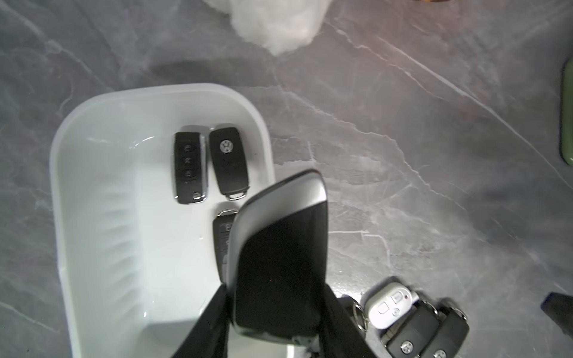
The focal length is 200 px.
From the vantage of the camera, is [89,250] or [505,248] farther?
[505,248]

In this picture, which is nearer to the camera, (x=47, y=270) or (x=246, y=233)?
(x=246, y=233)

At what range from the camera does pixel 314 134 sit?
228mm

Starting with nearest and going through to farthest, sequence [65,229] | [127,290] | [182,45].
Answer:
1. [65,229]
2. [127,290]
3. [182,45]

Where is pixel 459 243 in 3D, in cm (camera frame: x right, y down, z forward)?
(21.6, 7.0, 23.7)

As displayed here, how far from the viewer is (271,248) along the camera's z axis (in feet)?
0.241

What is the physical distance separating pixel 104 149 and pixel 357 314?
0.982 ft

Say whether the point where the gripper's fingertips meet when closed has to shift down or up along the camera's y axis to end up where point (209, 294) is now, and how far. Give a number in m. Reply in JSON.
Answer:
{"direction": "down", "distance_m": 0.065}

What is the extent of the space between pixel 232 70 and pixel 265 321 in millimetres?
226

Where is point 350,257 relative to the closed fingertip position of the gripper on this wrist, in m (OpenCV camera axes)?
(0.083, 0.032, 0.133)

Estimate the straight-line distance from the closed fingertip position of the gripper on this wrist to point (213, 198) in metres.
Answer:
0.143

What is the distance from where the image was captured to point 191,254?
0.215 meters

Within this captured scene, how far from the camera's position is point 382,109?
23.4cm

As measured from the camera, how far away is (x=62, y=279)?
0.147m

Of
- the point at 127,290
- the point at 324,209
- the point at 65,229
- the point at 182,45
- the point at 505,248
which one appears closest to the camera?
the point at 324,209

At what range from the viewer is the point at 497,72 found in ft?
0.802

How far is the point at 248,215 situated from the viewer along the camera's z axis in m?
0.075

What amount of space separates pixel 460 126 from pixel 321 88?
0.174m

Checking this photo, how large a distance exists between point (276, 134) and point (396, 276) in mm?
206

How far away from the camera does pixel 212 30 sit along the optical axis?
222 mm

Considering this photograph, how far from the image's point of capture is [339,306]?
0.228 feet

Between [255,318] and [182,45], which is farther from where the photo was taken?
[182,45]

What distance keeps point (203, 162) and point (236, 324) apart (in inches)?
5.98

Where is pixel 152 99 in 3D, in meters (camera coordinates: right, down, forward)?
(-0.102, -0.061, 0.163)

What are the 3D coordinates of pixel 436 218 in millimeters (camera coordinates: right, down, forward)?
(188, 42, 235)

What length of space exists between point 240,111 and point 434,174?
0.233 metres

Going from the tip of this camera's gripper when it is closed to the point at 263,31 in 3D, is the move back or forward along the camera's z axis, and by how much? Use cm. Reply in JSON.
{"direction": "forward", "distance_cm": 3.0}
